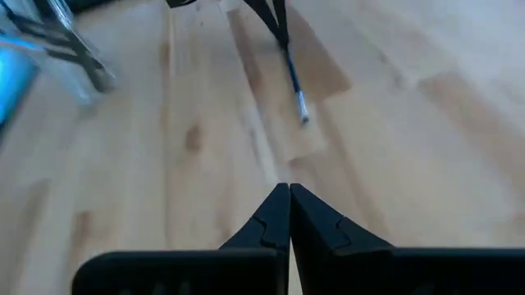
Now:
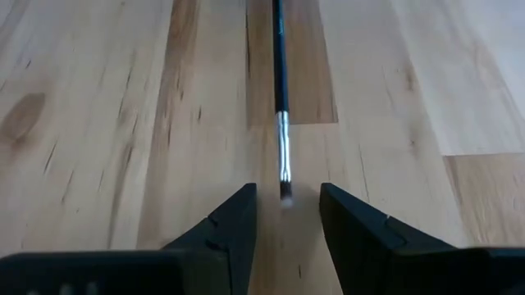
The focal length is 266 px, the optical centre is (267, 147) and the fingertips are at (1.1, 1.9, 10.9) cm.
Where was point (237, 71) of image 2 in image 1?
[286, 83]
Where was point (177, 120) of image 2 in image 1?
[271, 115]
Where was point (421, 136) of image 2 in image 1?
[399, 78]
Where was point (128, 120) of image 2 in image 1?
[245, 122]
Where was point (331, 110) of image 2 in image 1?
[344, 84]
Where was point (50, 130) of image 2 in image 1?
[208, 140]
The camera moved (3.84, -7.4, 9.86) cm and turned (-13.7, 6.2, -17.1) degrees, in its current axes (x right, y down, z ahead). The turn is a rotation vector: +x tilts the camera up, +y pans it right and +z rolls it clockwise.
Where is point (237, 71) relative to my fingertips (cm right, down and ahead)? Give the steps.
Match in image 1: (286, 83)
Lens distortion: small
With the camera's turn undone = (286, 83) rotated by (13.7, -6.2, 17.1) degrees = (287, 17)
Shift in y = 17 - 71 = -54 px
Pixels from centre = 17 - 147 = -130 px
Depth = (focal length · move down - pixels from centre · move ahead) / shift = (266 · (-7.4) - (-130) · 9.86) / (-54) = (-1968.4 - (-1281.8)) / (-54) = -686.6 / (-54) = 12.7 cm
Right of the camera = (x - centre x) · depth / focal length = (237 - 267) · 12.7 / 266 = -1.4 cm
Down from the camera = (y - centre y) · depth / focal length = (71 - 147) · 12.7 / 266 = -3.6 cm
Offset = (right, down, depth) - fingertips = (-1.4, -3.6, 12.7) - (1.1, 1.9, 10.9) = (-2.5, -5.5, 1.8) cm
If I closed now, would that point be between the fingertips? no
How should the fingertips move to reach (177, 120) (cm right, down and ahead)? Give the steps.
Match in image 1: (271, 115)
Lens distortion: small
With the camera's turn undone = (271, 115) rotated by (13.7, -6.2, 17.1) degrees = (262, 46)
Shift in x = 262 - 177 = 85 px
Pixels from centre = 262 - 267 = -5 px
Depth = (focal length · move right - pixels from centre · move ahead) / shift = (266 · 3.84 - (-5) · 9.86) / 85 = (1021.44 - (-49.3)) / 85 = 1070.74 / 85 = 12.6 cm
Right of the camera = (x - centre x) · depth / focal length = (177 - 267) · 12.6 / 266 = -4.3 cm
Down from the camera = (y - centre y) · depth / focal length = (120 - 147) · 12.6 / 266 = -1.3 cm
Offset = (right, down, depth) - fingertips = (-4.3, -1.3, 12.6) - (1.1, 1.9, 10.9) = (-5.4, -3.2, 1.7) cm
If I closed now, would that point be between the fingertips? no
